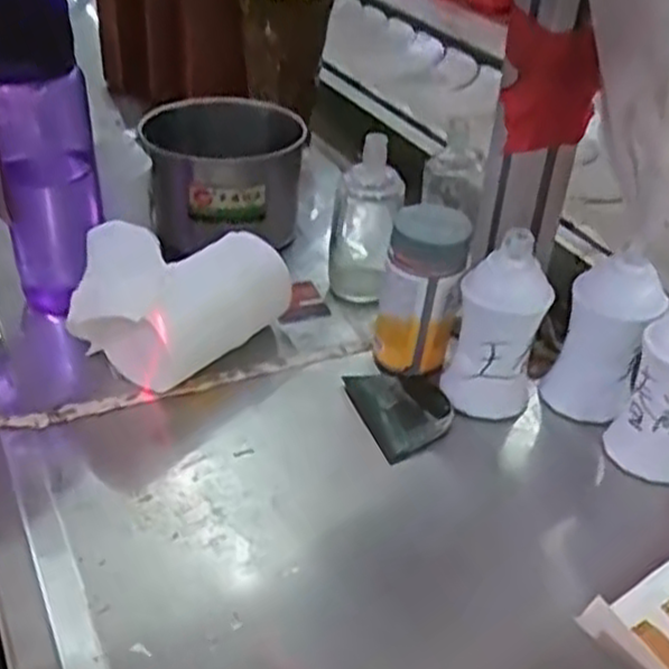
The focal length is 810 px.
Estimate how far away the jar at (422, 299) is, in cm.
55.1
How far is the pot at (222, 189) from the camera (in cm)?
70.8
